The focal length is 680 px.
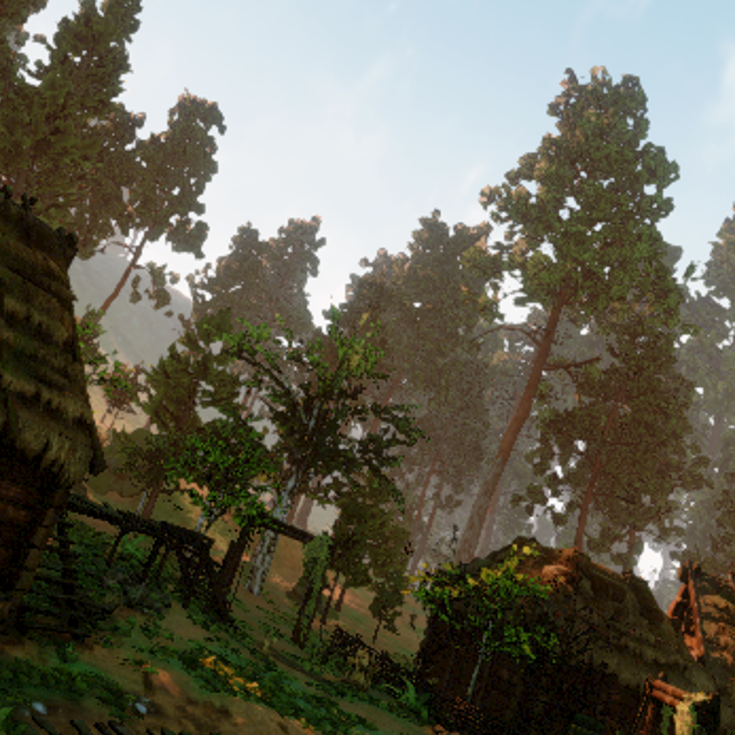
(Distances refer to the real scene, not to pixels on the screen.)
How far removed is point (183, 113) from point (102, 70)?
10516 millimetres

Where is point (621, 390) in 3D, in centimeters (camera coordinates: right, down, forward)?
(2129, 150, 6450)

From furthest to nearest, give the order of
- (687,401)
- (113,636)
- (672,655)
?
1. (687,401)
2. (672,655)
3. (113,636)

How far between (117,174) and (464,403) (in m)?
41.5

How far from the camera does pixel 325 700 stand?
683 inches

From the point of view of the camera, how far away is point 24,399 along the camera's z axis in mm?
11228

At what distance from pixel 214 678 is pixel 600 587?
49.0 ft

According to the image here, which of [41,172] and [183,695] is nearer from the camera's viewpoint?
[183,695]

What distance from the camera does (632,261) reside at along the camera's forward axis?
59059 mm

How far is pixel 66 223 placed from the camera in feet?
159

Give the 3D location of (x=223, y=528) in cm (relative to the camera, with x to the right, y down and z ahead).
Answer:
(-1043, 1112, 4805)

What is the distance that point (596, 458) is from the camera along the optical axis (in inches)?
2456

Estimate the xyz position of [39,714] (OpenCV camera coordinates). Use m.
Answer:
(-4.66, 4.86, 9.41)

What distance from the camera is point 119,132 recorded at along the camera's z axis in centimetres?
5332

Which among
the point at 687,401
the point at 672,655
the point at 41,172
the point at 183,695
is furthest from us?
the point at 687,401

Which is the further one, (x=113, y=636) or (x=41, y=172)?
(x=41, y=172)

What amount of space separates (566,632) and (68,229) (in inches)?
1765

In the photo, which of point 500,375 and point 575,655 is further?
point 500,375

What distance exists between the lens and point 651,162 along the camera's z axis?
216 ft

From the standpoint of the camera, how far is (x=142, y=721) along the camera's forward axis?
1108 centimetres

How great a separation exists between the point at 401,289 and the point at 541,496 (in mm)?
25605

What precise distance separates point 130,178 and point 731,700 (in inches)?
1974

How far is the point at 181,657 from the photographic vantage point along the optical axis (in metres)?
14.5
